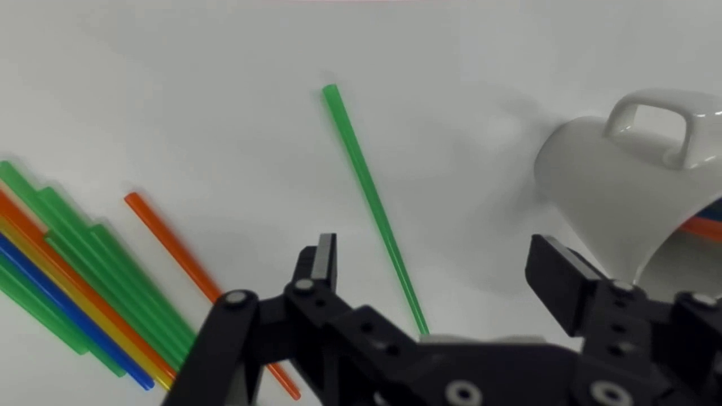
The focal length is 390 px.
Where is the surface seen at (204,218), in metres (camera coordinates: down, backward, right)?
(0.010, -0.246, -0.096)

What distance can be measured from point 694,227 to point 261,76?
0.713ft

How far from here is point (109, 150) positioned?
21.1 centimetres

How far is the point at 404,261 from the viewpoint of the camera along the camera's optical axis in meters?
0.302

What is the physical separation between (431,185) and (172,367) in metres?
0.252

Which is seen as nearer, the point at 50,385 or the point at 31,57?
the point at 31,57

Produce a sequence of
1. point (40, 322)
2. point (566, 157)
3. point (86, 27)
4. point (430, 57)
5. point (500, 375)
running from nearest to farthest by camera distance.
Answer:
1. point (500, 375)
2. point (86, 27)
3. point (430, 57)
4. point (566, 157)
5. point (40, 322)

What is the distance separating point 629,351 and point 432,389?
0.045m

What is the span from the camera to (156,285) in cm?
26.8

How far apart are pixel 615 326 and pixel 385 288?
0.230 m

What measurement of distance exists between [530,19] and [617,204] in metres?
0.112

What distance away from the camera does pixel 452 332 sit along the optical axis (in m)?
0.368

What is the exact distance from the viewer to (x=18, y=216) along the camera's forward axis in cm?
21.8

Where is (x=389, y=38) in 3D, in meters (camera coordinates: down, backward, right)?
(-0.088, -0.207, 0.018)

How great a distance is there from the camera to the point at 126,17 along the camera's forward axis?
17.9 cm

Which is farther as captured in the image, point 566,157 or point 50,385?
point 50,385

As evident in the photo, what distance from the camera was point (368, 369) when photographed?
0.267ft

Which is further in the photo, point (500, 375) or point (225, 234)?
point (225, 234)

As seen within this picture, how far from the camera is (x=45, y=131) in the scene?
19.9cm

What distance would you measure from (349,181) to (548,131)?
13.9 centimetres

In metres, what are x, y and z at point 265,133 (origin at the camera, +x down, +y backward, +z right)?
(-0.040, -0.223, -0.052)

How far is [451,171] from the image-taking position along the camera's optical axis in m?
0.263

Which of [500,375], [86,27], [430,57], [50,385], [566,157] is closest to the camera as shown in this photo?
[500,375]
